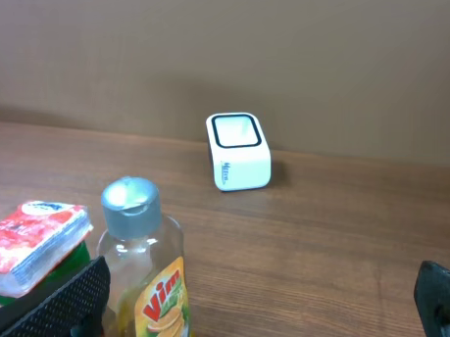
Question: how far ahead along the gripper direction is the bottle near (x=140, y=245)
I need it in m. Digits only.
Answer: 0.076

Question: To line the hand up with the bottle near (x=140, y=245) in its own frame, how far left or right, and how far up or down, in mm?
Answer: 72 left, then 52 down

